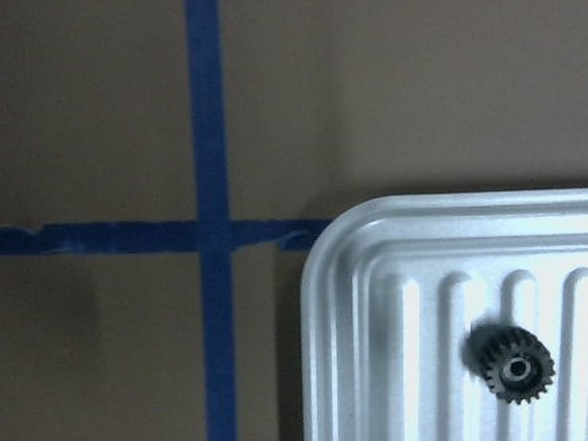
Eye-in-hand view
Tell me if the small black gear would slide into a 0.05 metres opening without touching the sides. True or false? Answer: True.
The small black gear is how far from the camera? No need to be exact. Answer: 0.19 metres.
